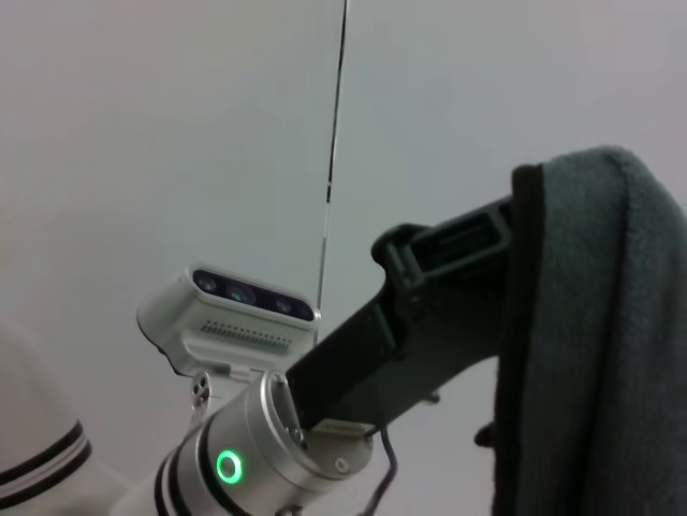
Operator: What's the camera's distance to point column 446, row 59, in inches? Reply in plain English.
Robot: Point column 446, row 59 sits 26.6 in from the camera.
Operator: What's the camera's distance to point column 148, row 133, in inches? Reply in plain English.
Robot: Point column 148, row 133 sits 25.9 in from the camera.
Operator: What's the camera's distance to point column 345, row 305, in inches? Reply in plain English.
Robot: Point column 345, row 305 sits 27.1 in from the camera.
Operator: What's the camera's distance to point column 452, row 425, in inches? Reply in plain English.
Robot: Point column 452, row 425 sits 28.3 in from the camera.
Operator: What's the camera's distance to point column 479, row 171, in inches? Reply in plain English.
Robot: Point column 479, row 171 sits 27.4 in from the camera.
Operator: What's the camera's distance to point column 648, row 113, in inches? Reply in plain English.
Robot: Point column 648, row 113 sits 27.4 in from the camera.
